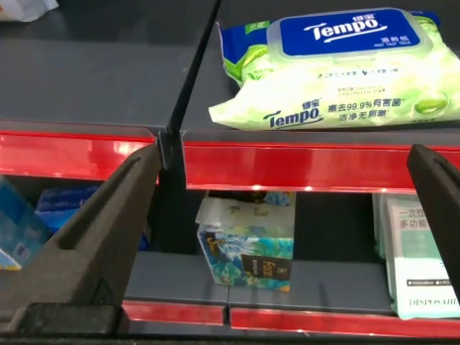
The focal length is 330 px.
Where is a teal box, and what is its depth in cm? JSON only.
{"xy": [245, 229], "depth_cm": 44.7}
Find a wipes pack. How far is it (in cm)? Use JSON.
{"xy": [353, 67], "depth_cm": 21.5}
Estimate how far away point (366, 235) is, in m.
0.642
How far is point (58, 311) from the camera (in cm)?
6.3
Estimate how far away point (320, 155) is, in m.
0.237
